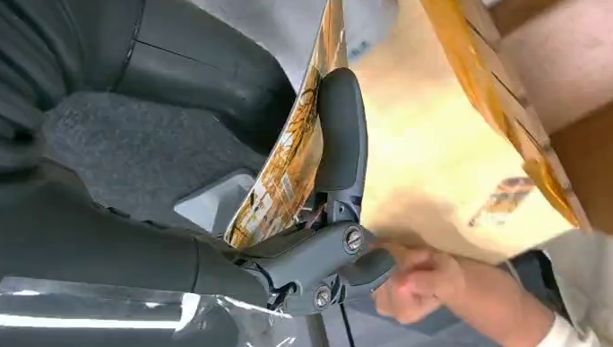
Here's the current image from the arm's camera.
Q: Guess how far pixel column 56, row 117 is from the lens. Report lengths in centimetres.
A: 103.1
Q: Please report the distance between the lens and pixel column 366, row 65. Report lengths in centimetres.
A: 23.8
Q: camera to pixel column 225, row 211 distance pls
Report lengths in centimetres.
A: 133.8
